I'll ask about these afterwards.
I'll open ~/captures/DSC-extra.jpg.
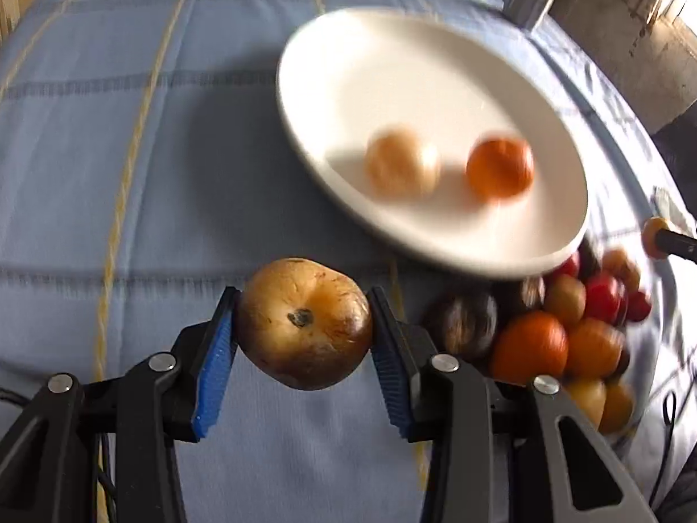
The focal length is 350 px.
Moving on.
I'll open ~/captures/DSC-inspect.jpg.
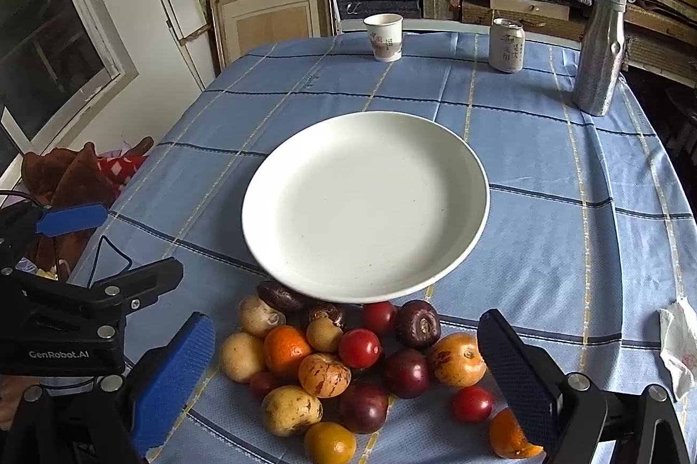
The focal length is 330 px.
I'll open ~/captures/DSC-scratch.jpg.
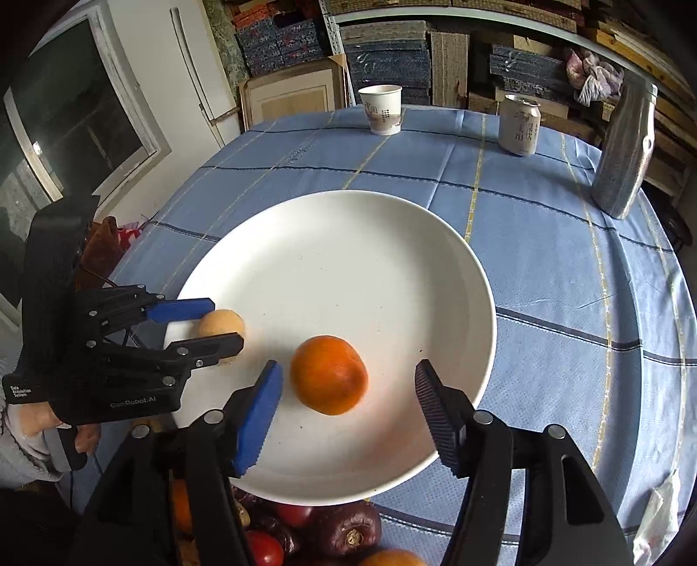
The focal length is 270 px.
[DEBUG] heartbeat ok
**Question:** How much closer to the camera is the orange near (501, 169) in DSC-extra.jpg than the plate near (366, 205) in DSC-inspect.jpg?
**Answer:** 6.5 inches

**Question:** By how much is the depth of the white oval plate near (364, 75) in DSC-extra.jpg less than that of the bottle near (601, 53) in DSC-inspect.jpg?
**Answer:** 2.3 inches

